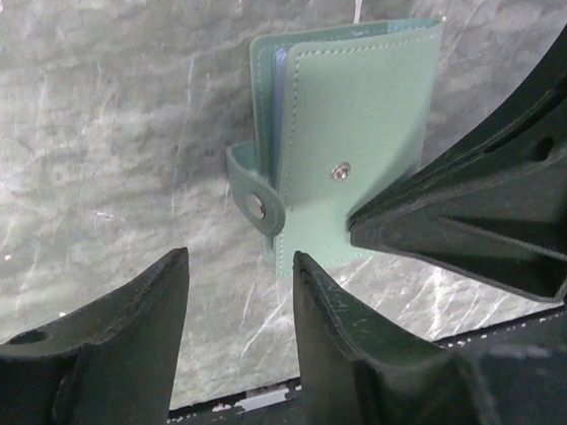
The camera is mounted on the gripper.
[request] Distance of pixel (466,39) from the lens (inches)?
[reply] about 8 inches
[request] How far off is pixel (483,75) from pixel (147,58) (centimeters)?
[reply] about 16 centimeters
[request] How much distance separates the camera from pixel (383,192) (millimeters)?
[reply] about 187 millimeters
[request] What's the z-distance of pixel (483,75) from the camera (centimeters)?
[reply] about 21 centimeters
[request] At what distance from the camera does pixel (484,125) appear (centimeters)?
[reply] about 16 centimeters
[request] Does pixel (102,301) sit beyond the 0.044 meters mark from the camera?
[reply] yes
